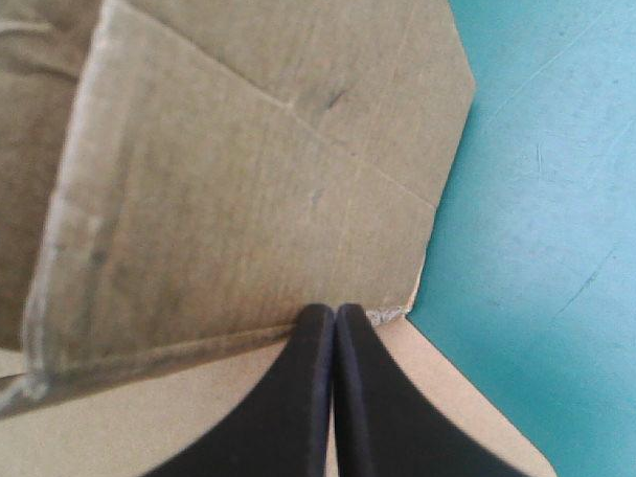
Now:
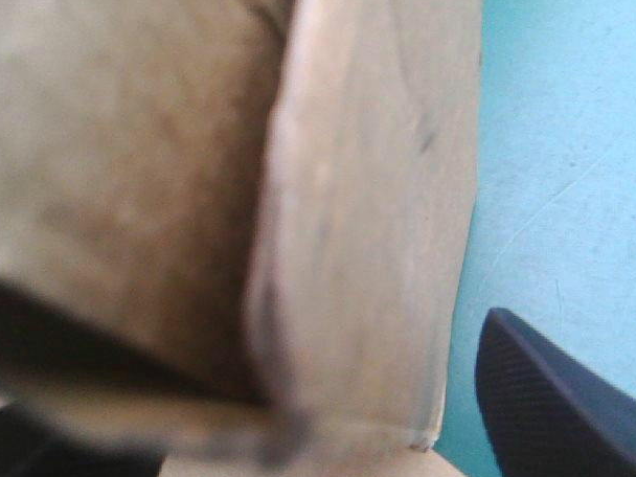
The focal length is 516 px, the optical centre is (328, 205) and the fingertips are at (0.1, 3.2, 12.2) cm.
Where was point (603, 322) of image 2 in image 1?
[575, 180]
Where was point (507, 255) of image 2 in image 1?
[494, 123]
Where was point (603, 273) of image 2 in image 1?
[580, 135]
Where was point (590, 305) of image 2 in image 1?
[565, 167]
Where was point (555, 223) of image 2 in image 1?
[541, 91]
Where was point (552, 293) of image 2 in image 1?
[533, 156]
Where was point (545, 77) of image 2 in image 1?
out of view
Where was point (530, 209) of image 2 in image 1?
[518, 79]
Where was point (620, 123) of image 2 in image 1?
out of view
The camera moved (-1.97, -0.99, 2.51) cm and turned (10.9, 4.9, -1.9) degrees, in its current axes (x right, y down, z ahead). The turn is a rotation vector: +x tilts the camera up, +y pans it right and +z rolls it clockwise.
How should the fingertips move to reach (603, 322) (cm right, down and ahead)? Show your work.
Same point in image 1: (575, 180)
Lens distortion: small
Corrected for the turn = (575, 180) rotated by (-10.9, -4.9, 1.9) degrees = (524, 285)
Disparity in x = 524 - 603 = -79 px
Pixels from centre = 524 - 328 = 196 px
Depth = (focal length × move right - pixels from centre × move ahead) / disparity = (516 × (-1.97) - 196 × 2.51) / (-79) = (-1016.52 - 491.96) / (-79) = -1508.48 / (-79) = 19.1 cm
Right of the camera = (x - centre x) × depth / focal length = (603 - 328) × 19.1 / 516 = 10.2 cm
Down from the camera = (y - centre y) × depth / focal length = (322 - 205) × 19.1 / 516 = 4.3 cm
From the fingertips = (right, down, depth) - fingertips = (10.2, 4.3, 19.1) - (0.1, 3.2, 12.2) = (10.1, 1.1, 6.9) cm
If I closed now, would that point be between the fingertips? no
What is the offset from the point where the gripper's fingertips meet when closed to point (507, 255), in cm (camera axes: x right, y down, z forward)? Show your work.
Same point in image 1: (494, 123)
Lens distortion: small
Corrected for the turn = (494, 123) rotated by (-10.9, -4.9, 1.9) degrees = (446, 227)
Disparity in x = 446 - 507 = -61 px
Pixels from centre = 446 - 328 = 118 px
Depth = (focal length × move right - pixels from centre × move ahead) / disparity = (516 × (-1.97) - 118 × 2.51) / (-61) = (-1016.52 - 296.18) / (-61) = -1312.7 / (-61) = 21.5 cm
Right of the camera = (x - centre x) × depth / focal length = (507 - 328) × 21.5 / 516 = 7.5 cm
Down from the camera = (y - centre y) × depth / focal length = (255 - 205) × 21.5 / 516 = 2.1 cm
From the fingertips = (right, down, depth) - fingertips = (7.5, 2.1, 21.5) - (0.1, 3.2, 12.2) = (7.4, -1.1, 9.3) cm
If I closed now, would that point be between the fingertips? no
